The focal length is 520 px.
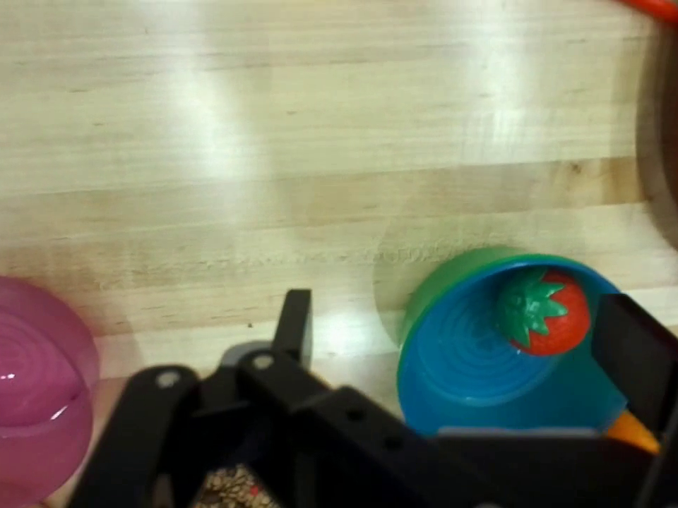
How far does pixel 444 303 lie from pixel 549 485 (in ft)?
0.628

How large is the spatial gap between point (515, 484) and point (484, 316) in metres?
0.204

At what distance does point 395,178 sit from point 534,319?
0.317 feet

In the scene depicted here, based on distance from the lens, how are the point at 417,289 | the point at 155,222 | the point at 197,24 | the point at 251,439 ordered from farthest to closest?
the point at 417,289, the point at 155,222, the point at 197,24, the point at 251,439

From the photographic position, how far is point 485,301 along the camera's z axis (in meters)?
0.274

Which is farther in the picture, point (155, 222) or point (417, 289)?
point (417, 289)

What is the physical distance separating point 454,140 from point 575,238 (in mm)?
89

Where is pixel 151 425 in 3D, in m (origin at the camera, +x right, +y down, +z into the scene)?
(-0.033, 0.030, 0.093)

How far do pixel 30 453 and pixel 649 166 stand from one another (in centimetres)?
36.6

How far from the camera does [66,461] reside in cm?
27.4

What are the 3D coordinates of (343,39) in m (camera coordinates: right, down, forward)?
(0.002, -0.099, 0.240)

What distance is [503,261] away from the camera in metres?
0.226

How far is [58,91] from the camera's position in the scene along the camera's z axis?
23.9cm

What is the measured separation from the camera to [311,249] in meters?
0.274

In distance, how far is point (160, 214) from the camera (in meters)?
0.261

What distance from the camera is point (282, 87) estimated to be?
245 millimetres

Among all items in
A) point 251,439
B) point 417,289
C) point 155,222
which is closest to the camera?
point 251,439

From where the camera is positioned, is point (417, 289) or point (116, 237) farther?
point (417, 289)

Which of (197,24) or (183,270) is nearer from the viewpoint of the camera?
(197,24)

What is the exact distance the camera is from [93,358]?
0.268 metres

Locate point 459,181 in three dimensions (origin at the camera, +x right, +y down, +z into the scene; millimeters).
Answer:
(62, -38, 266)

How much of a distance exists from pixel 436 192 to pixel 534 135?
57mm

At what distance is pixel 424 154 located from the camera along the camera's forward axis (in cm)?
26.0
